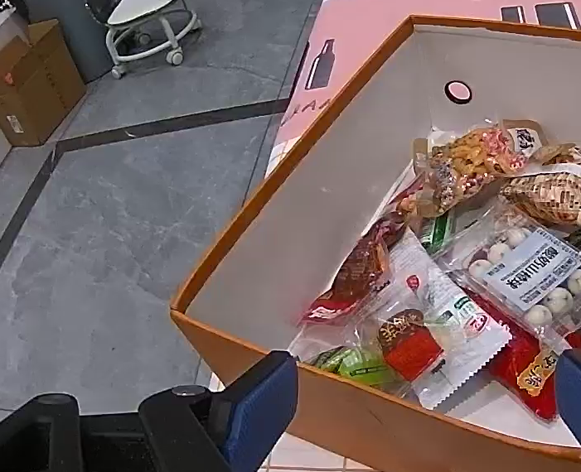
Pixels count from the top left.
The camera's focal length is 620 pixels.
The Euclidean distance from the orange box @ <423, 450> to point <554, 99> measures 0.291 metres.
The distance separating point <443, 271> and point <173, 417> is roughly 0.305 metres.
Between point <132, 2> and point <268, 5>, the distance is 0.411 metres.
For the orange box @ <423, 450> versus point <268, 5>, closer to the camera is the orange box @ <423, 450>.
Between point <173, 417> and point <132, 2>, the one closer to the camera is point <173, 417>.
